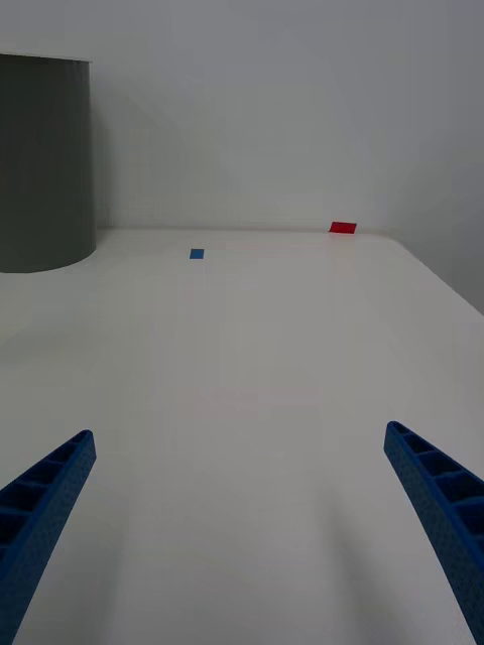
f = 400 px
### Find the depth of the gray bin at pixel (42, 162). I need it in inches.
17.0 inches.

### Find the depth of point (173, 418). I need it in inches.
11.5 inches.

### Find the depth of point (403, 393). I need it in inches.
13.0 inches.

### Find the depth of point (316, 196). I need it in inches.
25.5 inches.

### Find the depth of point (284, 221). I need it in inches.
26.3 inches.

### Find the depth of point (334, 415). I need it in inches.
12.0 inches.

